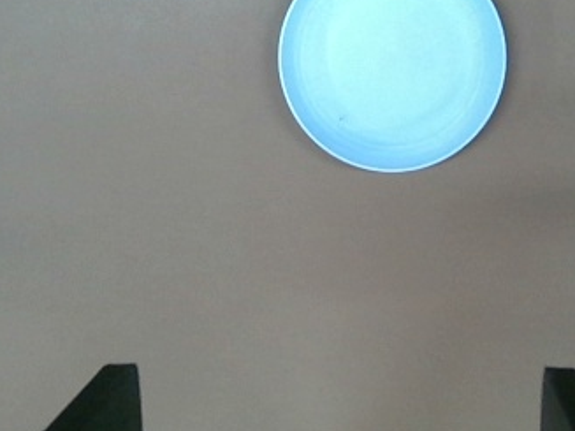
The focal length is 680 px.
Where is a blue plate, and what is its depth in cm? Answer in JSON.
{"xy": [393, 55], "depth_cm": 61.5}
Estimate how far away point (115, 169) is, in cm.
65.1
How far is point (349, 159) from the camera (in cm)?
61.9
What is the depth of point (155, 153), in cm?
64.6
